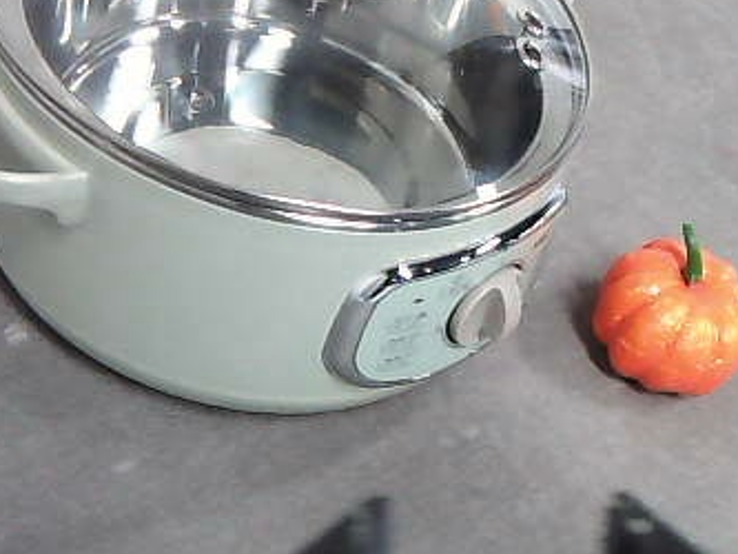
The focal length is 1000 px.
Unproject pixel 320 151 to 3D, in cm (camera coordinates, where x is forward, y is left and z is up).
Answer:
(54.2, 2.5, 6.6)

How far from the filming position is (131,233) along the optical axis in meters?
0.357

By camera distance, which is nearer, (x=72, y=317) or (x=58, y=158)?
(x=58, y=158)

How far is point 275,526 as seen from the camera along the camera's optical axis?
41.1cm

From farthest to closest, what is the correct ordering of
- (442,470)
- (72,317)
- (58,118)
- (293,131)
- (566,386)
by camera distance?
(293,131) → (566,386) → (442,470) → (72,317) → (58,118)

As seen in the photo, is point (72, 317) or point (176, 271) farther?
point (72, 317)

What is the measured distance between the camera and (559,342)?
506 mm

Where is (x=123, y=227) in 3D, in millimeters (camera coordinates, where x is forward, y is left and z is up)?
(357, 82, 17)

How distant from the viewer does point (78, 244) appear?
0.377 meters

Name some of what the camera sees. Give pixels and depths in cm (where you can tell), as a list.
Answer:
- pot [176,291]: 37.0 cm
- pumpkin [677,317]: 46.7 cm
- lid [295,3]

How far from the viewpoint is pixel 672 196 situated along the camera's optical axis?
23.80 inches

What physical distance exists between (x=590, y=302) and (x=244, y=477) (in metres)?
0.212

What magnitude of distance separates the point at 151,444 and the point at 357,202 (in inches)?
6.60

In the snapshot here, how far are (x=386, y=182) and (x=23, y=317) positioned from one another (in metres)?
0.183

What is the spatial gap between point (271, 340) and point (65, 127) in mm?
101

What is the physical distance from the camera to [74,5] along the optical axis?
43.2cm

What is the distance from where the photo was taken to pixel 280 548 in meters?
0.406

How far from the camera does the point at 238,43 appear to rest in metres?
0.508
